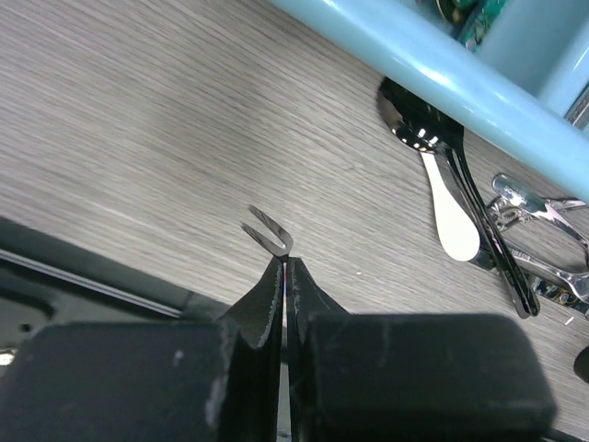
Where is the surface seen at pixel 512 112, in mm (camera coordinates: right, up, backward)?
(76, 39, -125)

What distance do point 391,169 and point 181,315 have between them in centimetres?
16.9

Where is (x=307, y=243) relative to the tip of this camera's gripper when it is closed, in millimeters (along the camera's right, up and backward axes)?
(11, 5, -84)

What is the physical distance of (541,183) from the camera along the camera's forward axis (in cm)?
24.5

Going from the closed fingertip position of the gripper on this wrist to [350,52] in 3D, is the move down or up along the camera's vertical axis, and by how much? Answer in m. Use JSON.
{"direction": "up", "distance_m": 0.077}

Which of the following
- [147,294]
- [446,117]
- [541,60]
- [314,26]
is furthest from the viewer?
[147,294]

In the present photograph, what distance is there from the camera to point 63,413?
0.095ft

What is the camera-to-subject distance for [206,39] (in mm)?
188

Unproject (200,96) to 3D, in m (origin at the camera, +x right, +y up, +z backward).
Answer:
(-0.052, 0.069, -0.196)

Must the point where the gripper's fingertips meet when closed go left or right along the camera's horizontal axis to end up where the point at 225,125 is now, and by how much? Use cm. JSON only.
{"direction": "left", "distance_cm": 3.6}

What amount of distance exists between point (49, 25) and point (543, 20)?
0.25m

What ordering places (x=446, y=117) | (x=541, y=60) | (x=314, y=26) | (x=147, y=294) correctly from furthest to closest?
1. (x=147, y=294)
2. (x=446, y=117)
3. (x=541, y=60)
4. (x=314, y=26)

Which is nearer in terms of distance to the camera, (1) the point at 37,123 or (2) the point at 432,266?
(1) the point at 37,123

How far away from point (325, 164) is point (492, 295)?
16.6 cm

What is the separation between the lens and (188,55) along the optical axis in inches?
7.45

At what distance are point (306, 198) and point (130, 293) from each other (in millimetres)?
131

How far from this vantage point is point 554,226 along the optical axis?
258 millimetres

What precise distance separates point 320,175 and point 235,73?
0.07 metres

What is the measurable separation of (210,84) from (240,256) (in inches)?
4.05

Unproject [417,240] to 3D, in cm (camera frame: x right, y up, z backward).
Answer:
(8.3, -1.2, -24.5)

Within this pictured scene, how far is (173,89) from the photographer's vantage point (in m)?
0.19

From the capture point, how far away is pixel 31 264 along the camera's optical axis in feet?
0.72

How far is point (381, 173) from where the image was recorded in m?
0.23

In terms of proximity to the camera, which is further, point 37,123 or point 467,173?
point 467,173

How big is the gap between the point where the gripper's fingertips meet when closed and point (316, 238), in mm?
86

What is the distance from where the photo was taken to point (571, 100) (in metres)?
0.17

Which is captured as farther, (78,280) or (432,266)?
(432,266)
